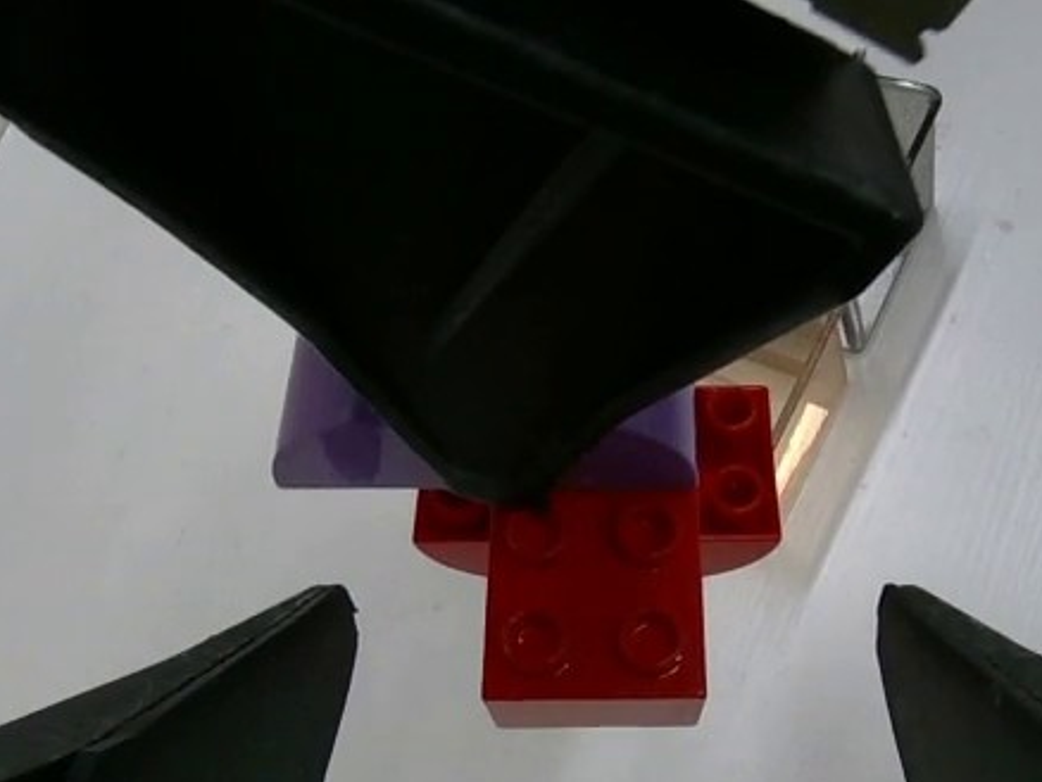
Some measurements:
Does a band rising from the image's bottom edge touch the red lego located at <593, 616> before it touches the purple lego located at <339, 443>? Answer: yes
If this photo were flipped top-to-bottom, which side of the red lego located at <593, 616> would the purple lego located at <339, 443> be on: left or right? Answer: left
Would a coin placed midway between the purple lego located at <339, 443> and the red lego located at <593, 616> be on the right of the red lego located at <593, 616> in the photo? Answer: no
